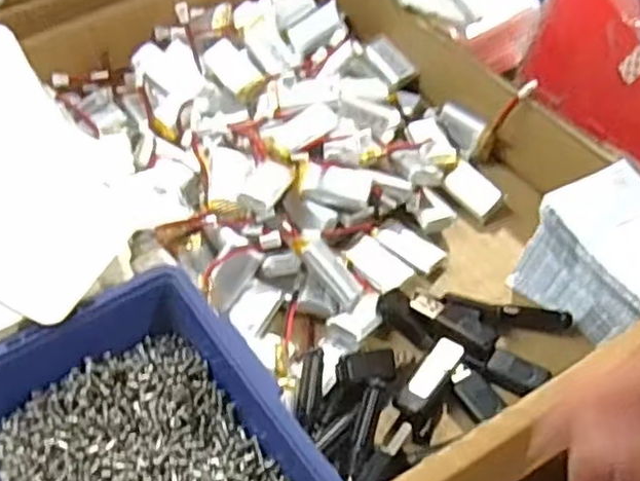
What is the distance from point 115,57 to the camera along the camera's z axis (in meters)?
0.487

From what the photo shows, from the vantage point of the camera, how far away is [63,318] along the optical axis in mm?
292

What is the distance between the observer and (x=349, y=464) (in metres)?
0.301

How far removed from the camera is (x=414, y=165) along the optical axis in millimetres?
404

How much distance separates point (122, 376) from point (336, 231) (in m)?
0.148

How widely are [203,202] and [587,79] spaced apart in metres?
0.230

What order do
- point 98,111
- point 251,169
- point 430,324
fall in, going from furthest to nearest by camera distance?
point 98,111 → point 251,169 → point 430,324

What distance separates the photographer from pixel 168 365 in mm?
305

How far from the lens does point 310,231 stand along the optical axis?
380 mm

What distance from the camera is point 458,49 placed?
452mm

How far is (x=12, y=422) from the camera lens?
28.5 centimetres

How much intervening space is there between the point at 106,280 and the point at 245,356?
0.276 ft

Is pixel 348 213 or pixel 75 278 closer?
pixel 75 278

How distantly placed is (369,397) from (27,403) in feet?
0.492

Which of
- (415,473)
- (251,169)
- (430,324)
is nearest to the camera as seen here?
(415,473)

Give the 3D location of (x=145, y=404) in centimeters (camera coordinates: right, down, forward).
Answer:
(-7.7, 7.2, 29.9)

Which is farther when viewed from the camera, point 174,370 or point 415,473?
point 174,370

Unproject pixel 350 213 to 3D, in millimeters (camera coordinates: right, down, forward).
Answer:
(16, -13, 395)

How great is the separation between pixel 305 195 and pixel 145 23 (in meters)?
0.189

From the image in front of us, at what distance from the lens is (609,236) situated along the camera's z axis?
1.124 ft

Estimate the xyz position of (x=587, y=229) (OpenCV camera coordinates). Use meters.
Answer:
(0.125, -0.003, 0.345)

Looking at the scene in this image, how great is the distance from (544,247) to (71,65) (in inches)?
12.23

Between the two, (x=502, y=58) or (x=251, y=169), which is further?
(x=502, y=58)
